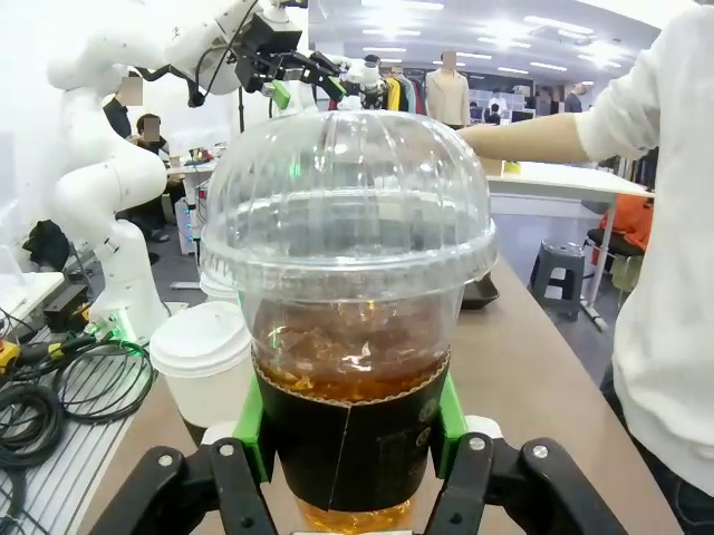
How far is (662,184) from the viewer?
1.256 feet

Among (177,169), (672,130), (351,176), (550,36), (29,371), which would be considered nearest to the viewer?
(351,176)

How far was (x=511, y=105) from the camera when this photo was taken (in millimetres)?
5431

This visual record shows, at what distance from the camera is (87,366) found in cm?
71.6

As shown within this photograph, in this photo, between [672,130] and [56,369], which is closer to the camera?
[672,130]

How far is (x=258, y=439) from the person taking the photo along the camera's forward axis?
108 millimetres

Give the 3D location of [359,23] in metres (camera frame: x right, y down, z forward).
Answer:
(0.021, -3.517, 4.841)

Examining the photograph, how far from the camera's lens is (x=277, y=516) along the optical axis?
0.32 metres

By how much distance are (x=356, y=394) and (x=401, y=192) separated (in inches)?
1.98

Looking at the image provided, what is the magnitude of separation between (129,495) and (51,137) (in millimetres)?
3419

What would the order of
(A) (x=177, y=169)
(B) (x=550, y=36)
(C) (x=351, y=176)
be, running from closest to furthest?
1. (C) (x=351, y=176)
2. (A) (x=177, y=169)
3. (B) (x=550, y=36)

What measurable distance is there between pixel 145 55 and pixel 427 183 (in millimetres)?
800

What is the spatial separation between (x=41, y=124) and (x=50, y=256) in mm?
1083

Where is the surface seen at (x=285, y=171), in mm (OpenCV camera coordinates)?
(-17, -24, 88)

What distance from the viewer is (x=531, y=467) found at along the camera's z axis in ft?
0.29

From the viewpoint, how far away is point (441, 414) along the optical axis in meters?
0.12

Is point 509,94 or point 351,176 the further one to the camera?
point 509,94

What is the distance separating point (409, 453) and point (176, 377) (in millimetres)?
219

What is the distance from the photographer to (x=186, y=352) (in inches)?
10.86

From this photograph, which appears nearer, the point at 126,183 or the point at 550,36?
the point at 126,183

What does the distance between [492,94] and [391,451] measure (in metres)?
6.31

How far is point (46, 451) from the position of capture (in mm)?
482

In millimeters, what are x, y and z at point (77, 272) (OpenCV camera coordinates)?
(-2098, -41, 2518)
